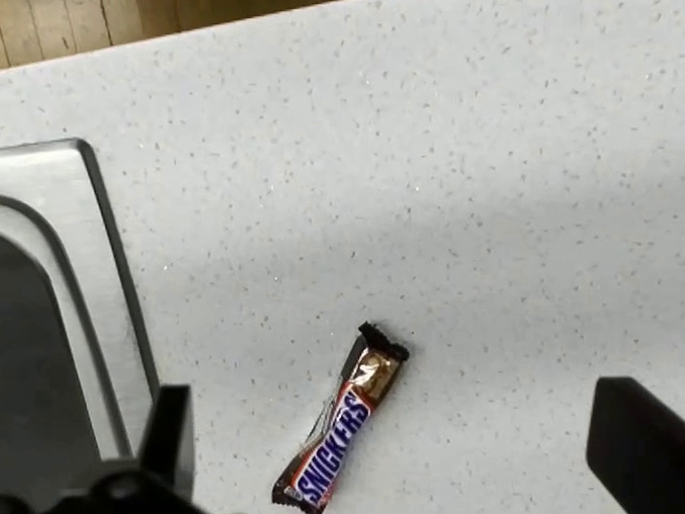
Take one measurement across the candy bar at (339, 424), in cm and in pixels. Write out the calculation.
True size ≈ 12.3 cm
Edge pixels: (295, 506), (387, 336)
Apparent size = √((387 − 295)² + (506 − 336)²) = 193 px
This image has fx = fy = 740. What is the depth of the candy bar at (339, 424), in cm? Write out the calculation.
Depth = focal length × true size ÷ apparent size = 740 × 12.3 ÷ 193 = 47.2 cm
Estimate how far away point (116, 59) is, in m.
0.40
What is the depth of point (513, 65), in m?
0.39
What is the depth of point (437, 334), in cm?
44.5
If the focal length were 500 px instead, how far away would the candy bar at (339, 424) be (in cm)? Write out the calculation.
Depth = focal length × true size ÷ apparent size = 500 × 12.3 ÷ 193 = 31.9 cm
